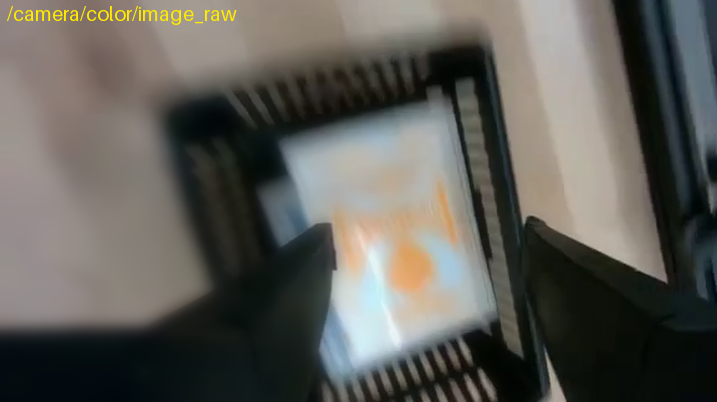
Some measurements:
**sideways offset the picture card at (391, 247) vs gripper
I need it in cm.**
1.1 to the left

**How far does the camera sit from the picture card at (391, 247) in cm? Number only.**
16.5

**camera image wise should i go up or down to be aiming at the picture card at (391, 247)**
down

